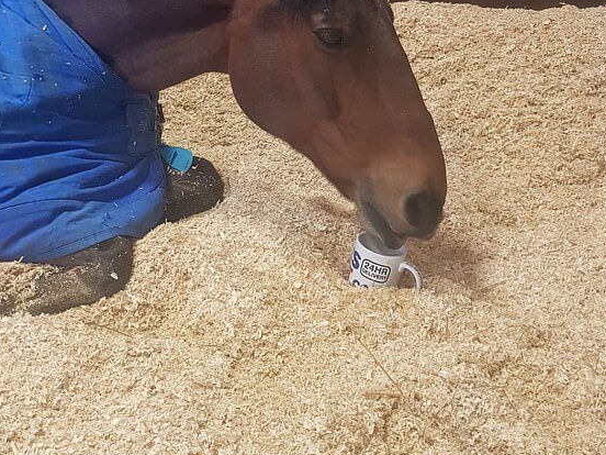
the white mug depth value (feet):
5
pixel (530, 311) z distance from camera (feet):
5
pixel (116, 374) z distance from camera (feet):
4
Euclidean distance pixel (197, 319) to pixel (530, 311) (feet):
2
